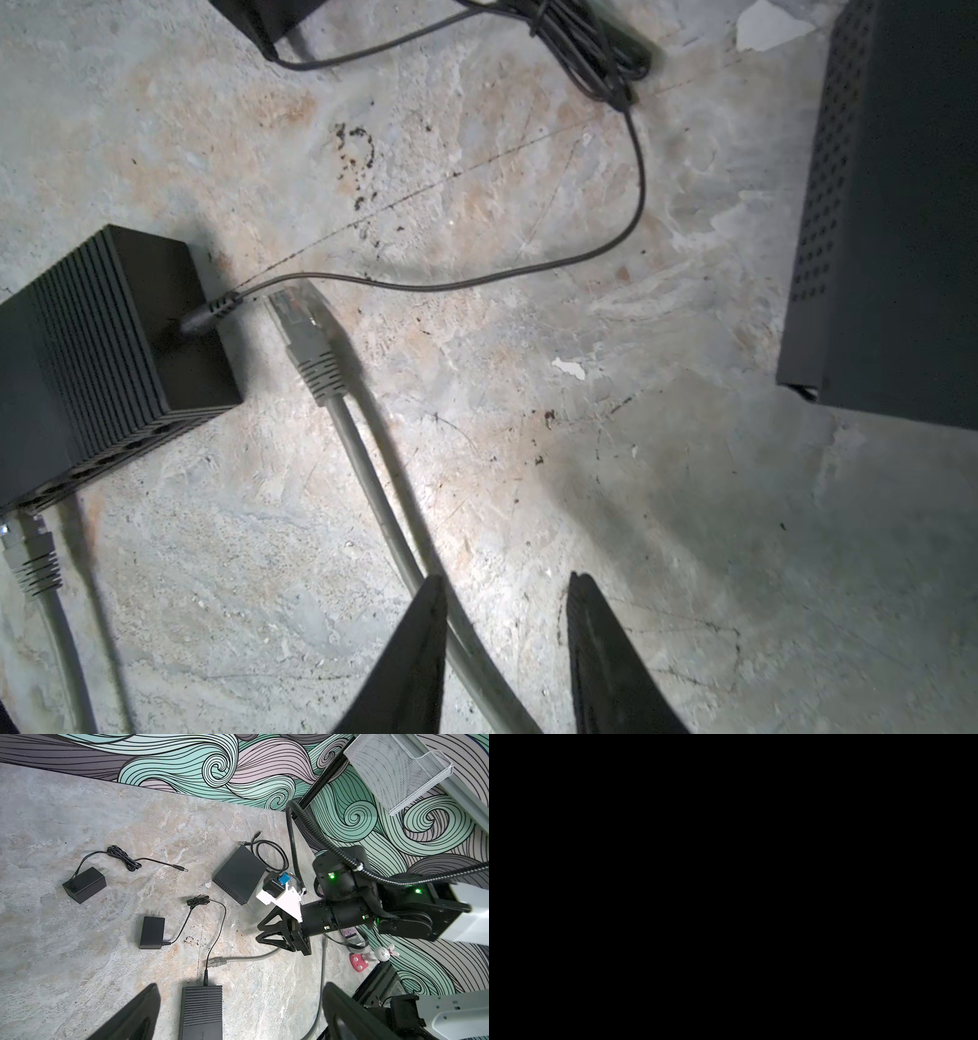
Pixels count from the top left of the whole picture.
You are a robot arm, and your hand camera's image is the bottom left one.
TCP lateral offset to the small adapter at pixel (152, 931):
Left: 153 millimetres.
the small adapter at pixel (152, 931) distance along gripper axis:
182 millimetres.
